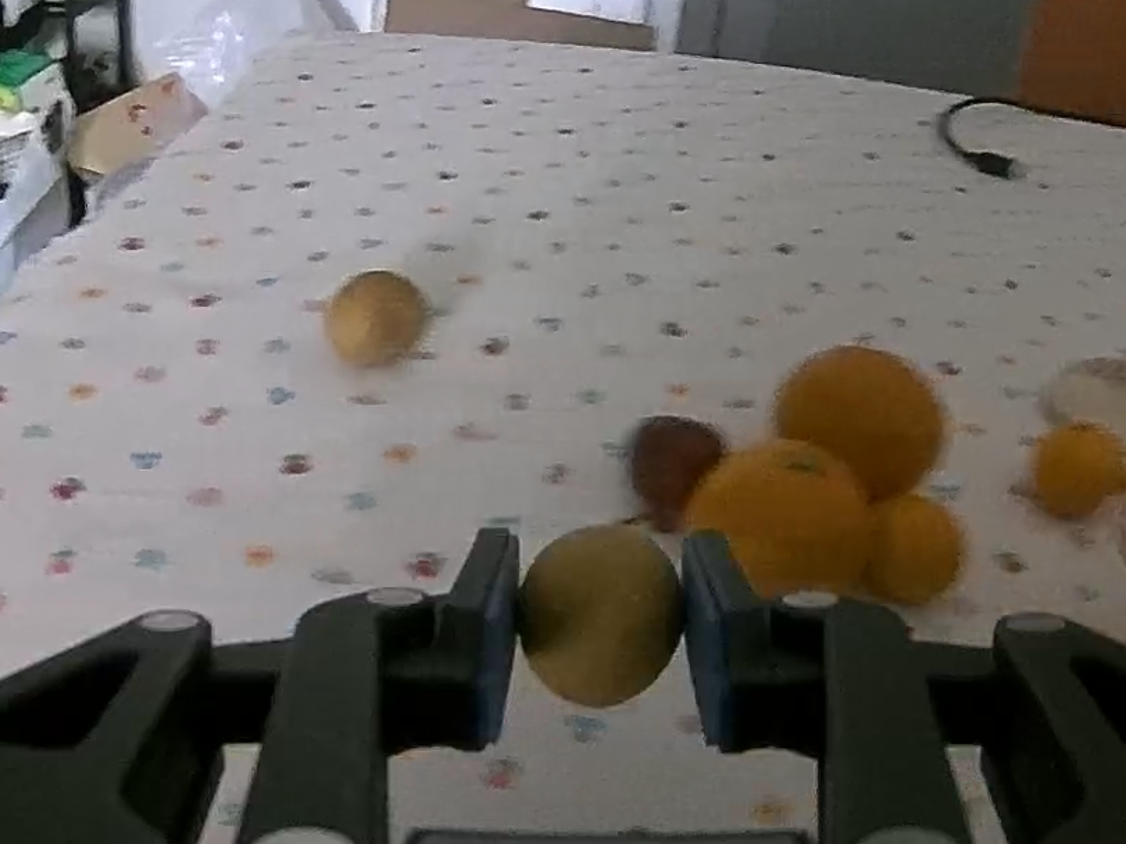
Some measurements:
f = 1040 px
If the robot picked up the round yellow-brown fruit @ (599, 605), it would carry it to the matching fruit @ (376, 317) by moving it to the left in the frame.
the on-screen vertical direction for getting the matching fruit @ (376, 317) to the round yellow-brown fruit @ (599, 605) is down
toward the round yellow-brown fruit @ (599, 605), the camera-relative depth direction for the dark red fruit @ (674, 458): closer
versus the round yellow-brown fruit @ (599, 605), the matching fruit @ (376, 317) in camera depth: farther
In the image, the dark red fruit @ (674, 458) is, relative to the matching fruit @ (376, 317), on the right.
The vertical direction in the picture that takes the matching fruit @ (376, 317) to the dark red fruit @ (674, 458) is down.
